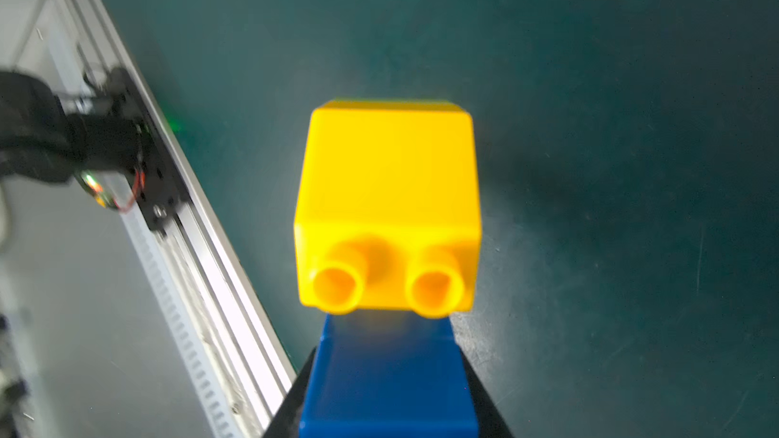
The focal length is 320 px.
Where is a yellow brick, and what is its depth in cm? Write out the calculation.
Position in the image: (387, 218)
Opposite edges: (297, 205), (479, 211)
Size in pixels = √((479 - 297)² + (211 - 205)²) = 182 px
True size ≈ 4.2 cm
Distance = focal length × true size / size in pixels = 320 × 4.2 / 182 = 7.4 cm
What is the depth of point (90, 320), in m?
0.461
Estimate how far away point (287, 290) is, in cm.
30.5
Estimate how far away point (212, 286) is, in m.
0.344
